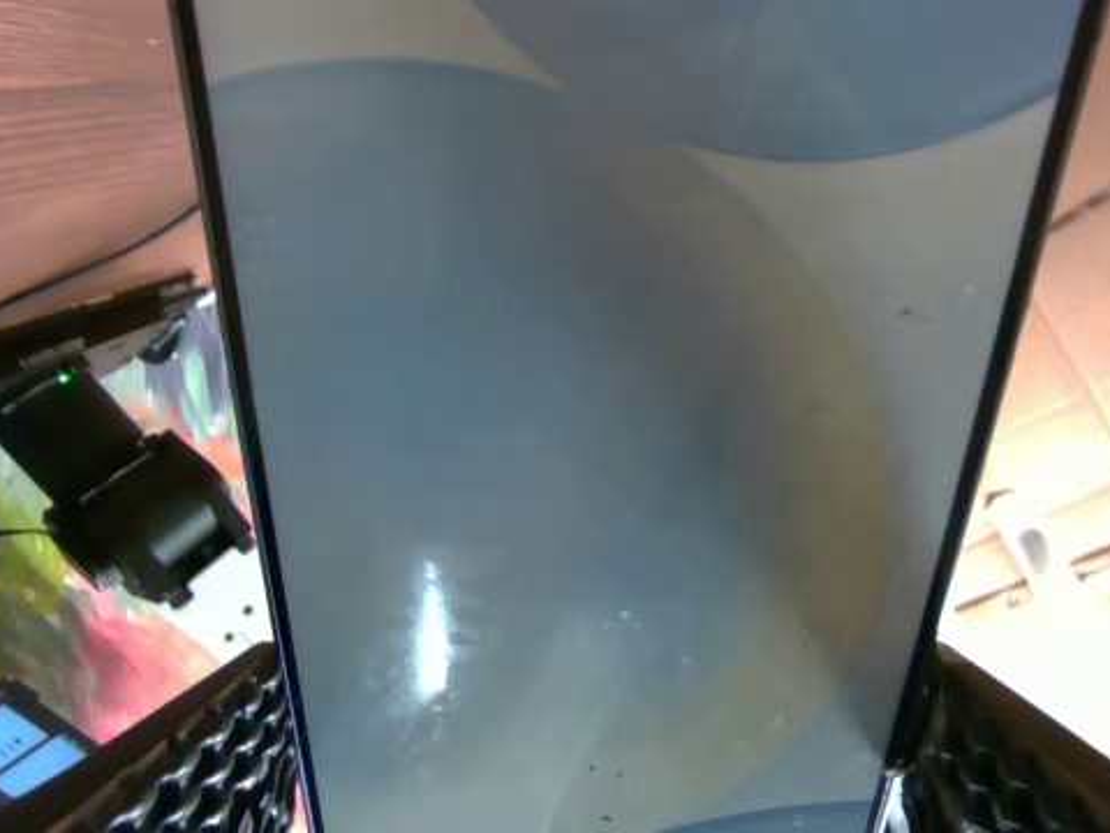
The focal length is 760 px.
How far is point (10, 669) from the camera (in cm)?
144.3
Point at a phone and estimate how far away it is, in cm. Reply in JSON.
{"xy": [618, 417], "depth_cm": 7.9}
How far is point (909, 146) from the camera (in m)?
0.070
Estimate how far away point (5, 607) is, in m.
1.394
